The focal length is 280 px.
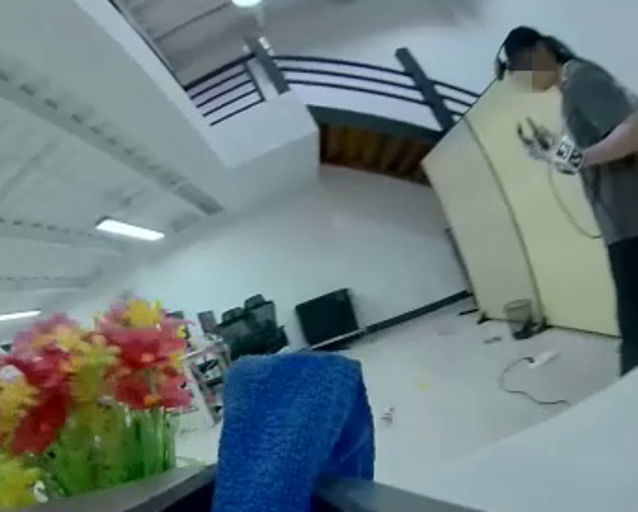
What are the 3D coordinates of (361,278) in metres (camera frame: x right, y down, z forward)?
(0.645, 0.323, 4.323)

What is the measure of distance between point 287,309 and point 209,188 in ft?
6.759

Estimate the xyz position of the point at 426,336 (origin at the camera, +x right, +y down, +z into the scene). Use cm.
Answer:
(126.6, 86.4, 316.0)

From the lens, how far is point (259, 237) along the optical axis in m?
4.373

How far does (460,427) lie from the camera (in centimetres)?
129.8

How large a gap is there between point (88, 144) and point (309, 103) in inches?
98.62

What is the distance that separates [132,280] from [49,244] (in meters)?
1.700

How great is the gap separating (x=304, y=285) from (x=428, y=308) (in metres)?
1.934

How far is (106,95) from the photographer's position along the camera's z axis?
1435 millimetres

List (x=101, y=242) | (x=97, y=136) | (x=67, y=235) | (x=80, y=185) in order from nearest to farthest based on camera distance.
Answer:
1. (x=97, y=136)
2. (x=80, y=185)
3. (x=67, y=235)
4. (x=101, y=242)

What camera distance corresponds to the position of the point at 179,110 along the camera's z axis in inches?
76.01

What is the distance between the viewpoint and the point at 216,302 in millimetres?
4186

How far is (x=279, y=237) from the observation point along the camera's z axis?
14.383 feet

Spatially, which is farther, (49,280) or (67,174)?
(49,280)

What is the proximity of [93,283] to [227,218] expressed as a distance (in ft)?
9.189

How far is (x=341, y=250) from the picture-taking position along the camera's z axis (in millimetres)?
4381

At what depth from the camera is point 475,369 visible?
195.4 centimetres

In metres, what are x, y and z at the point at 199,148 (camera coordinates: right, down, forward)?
(-1.041, -1.040, 2.476)

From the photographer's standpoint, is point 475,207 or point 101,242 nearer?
point 475,207

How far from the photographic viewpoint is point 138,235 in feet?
10.759

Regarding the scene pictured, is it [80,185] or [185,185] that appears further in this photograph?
[185,185]

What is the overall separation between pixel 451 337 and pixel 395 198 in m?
2.411

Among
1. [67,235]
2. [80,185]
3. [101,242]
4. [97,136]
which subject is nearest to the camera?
[97,136]
